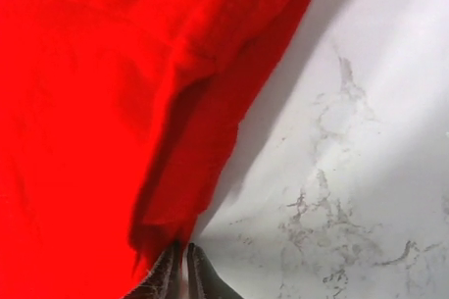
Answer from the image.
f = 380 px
* **the red cloth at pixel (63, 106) separation from fingertips (centimeters):** 7.5
